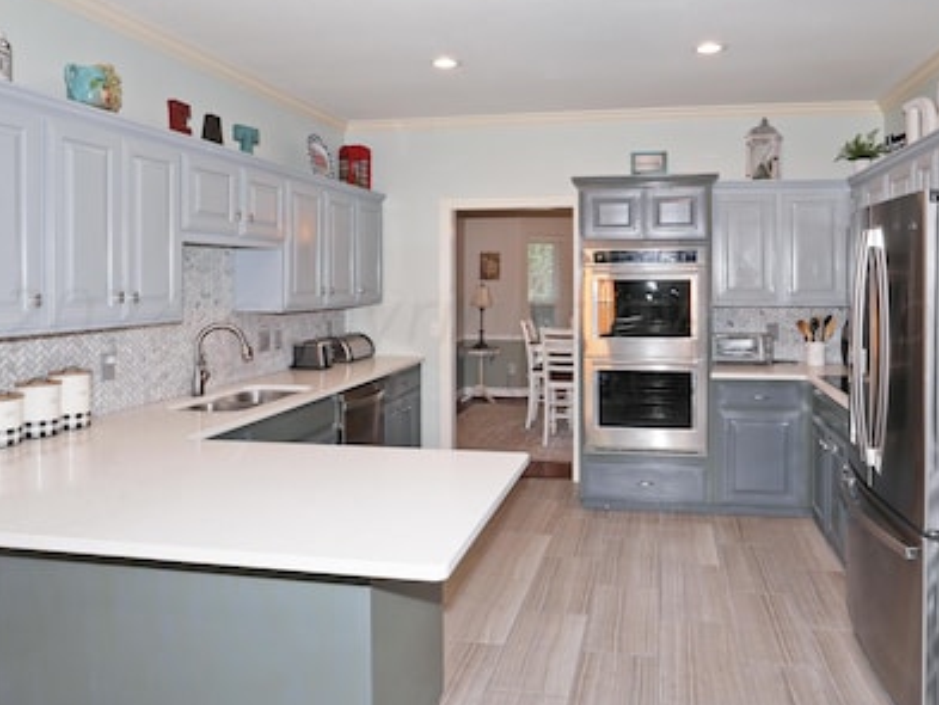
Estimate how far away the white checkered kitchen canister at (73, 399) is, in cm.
290.8
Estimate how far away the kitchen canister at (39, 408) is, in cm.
272.1
